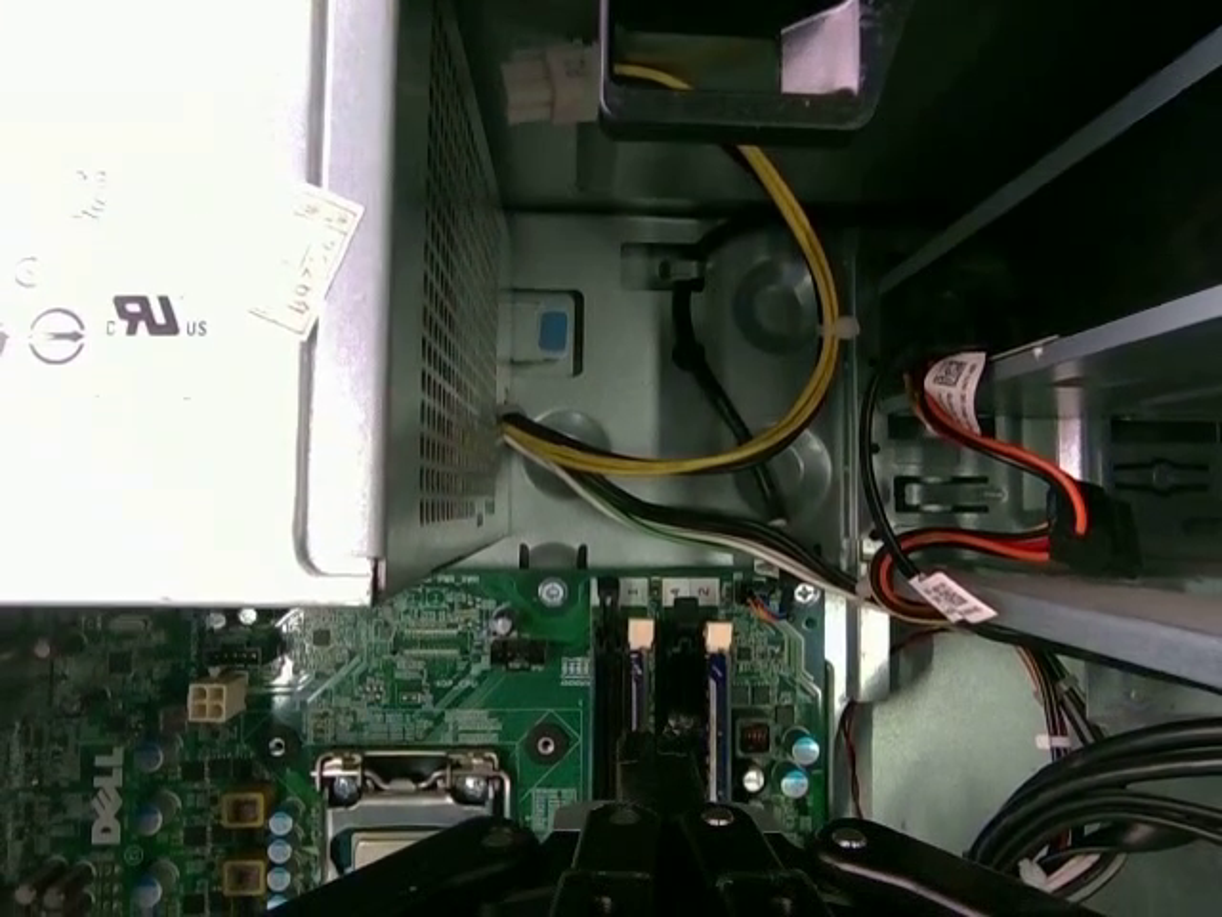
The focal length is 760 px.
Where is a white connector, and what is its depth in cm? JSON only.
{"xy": [214, 698], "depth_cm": 20.2}
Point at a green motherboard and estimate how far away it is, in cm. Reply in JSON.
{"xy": [210, 763], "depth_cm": 21.0}
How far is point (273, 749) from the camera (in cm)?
21.1
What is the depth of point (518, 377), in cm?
23.1
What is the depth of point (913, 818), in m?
0.235
